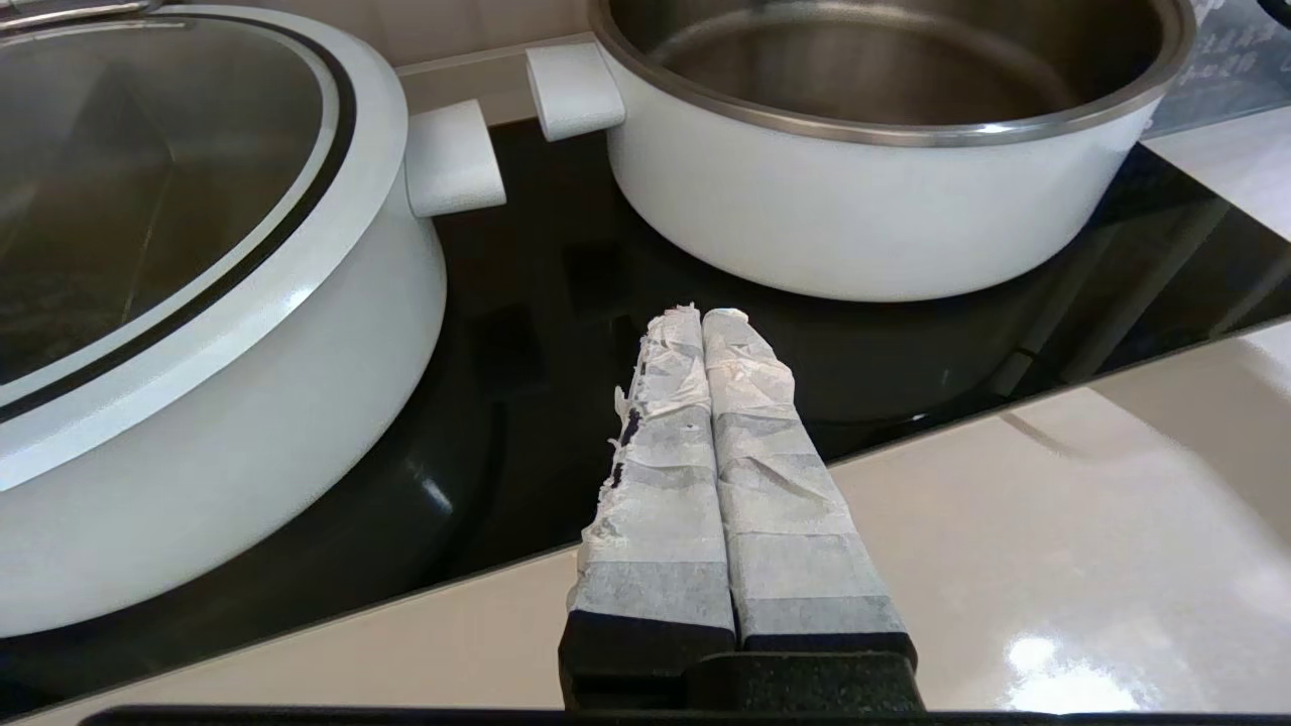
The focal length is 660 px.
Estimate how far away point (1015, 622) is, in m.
0.262
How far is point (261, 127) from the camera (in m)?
0.348
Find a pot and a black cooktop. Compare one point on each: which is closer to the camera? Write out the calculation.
Pot: at (857, 223), depth ≈ 32.4 cm
Black cooktop: at (524, 332), depth ≈ 36.8 cm
Comparison: 32.4 < 36.8
Closer to the camera: pot
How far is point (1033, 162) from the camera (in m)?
0.297
